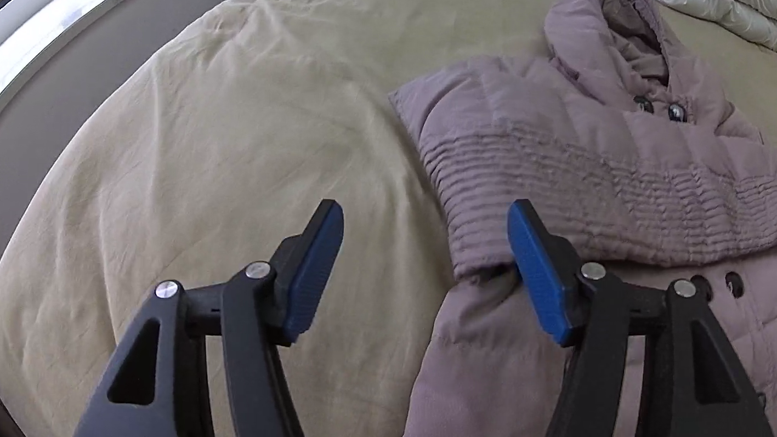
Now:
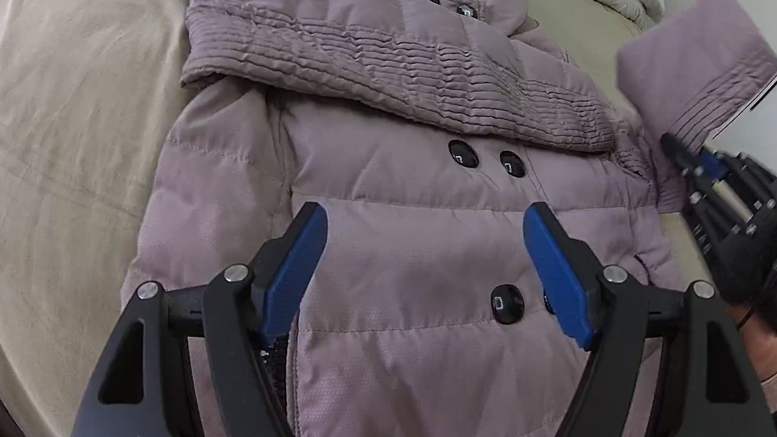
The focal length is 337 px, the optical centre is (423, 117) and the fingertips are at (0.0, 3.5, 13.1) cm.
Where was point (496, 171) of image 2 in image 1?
[725, 298]
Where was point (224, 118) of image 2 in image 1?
[508, 312]
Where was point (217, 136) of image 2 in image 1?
[503, 334]
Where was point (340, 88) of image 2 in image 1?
[625, 253]
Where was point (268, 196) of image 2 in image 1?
[554, 383]
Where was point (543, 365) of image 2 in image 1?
out of view
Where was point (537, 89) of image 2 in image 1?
[749, 188]
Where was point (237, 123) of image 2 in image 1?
[520, 314]
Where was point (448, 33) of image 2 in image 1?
[675, 153]
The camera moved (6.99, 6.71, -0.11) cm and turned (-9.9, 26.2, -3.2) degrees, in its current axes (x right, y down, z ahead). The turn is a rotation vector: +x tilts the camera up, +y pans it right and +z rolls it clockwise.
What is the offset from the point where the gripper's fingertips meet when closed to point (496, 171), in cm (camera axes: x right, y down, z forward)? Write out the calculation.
Match in image 1: (725, 298)
Lens distortion: too large to triangulate
Depth ≈ 24.1 cm
Right of the camera ≈ 5.4 cm
Down from the camera ≈ 4.0 cm
Offset = (right, down, depth) - fingertips = (5.4, 4.0, 24.1) - (0.0, 3.5, 13.1) = (5.4, 0.5, 11.0) cm
Between the fingers? no
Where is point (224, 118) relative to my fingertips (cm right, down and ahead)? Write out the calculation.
Match in image 1: (508, 312)
Lens distortion: too large to triangulate
Depth ≈ 15.4 cm
Right of the camera ≈ -10.4 cm
Down from the camera ≈ 0.1 cm
Offset = (right, down, depth) - fingertips = (-10.4, 0.1, 15.4) - (0.0, 3.5, 13.1) = (-10.4, -3.4, 2.3) cm
Between the fingers? no
